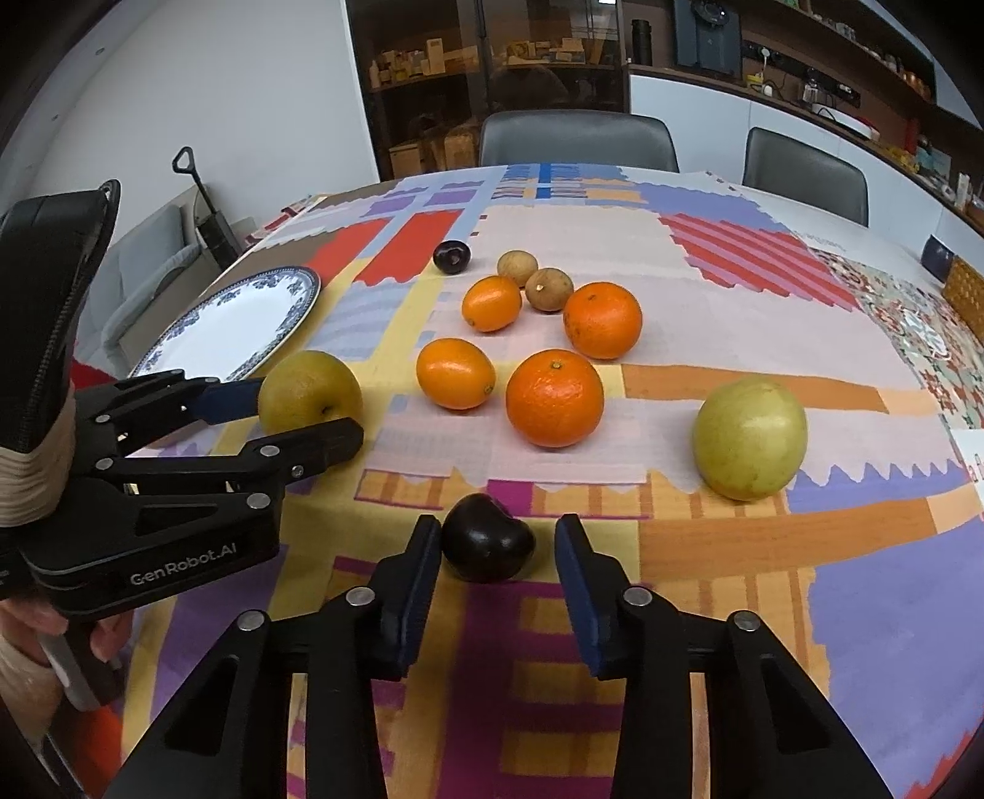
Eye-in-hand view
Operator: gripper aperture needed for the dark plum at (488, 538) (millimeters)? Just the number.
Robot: 30
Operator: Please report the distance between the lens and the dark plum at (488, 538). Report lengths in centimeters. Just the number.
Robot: 11.0
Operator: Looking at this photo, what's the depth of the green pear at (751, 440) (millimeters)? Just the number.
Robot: 110
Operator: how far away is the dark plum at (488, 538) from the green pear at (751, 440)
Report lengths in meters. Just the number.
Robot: 0.095
